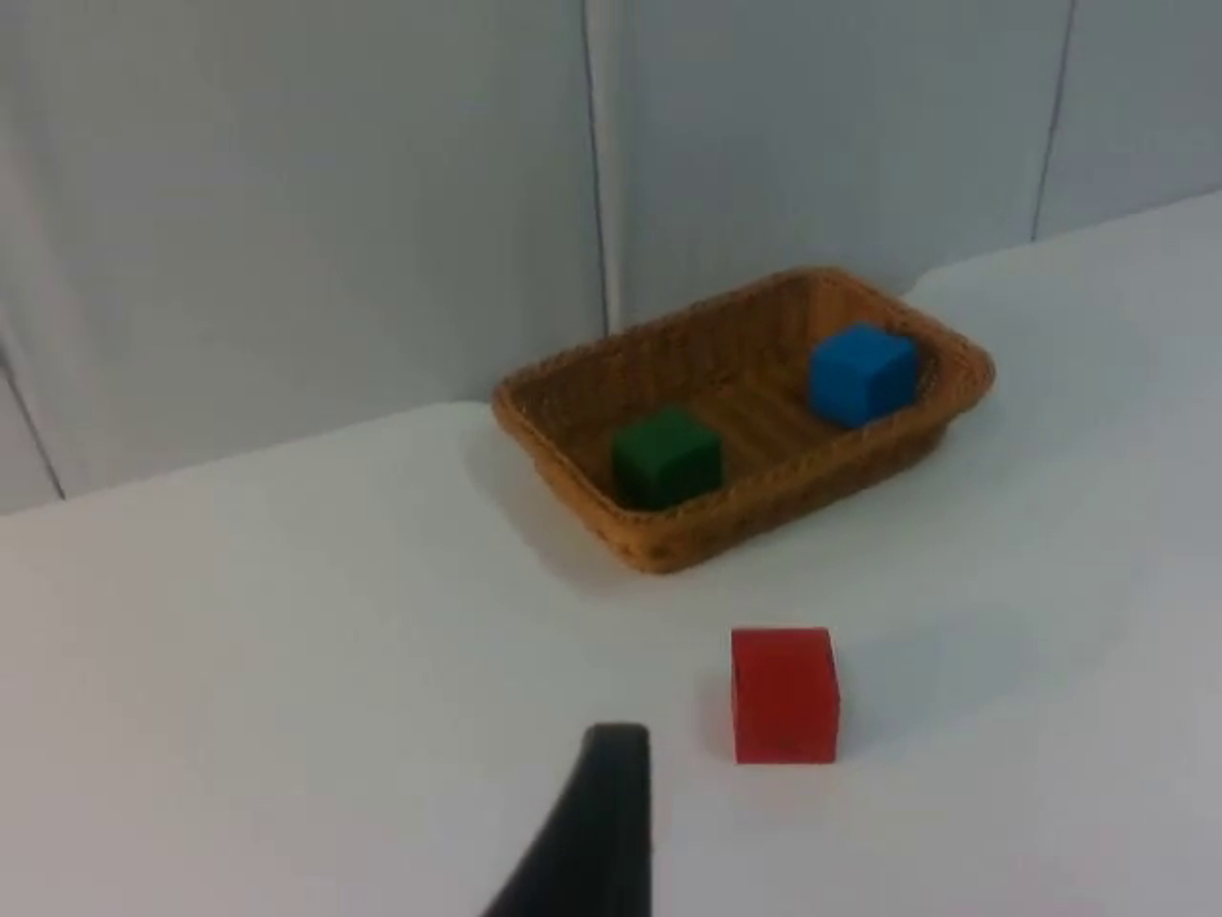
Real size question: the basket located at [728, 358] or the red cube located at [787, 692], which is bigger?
the basket
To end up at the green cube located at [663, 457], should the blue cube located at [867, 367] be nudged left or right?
left
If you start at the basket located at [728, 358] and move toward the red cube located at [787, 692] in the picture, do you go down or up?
down
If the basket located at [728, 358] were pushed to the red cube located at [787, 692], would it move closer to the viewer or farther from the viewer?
closer
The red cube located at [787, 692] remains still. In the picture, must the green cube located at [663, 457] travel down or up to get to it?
down
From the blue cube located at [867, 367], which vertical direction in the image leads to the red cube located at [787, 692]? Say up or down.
down
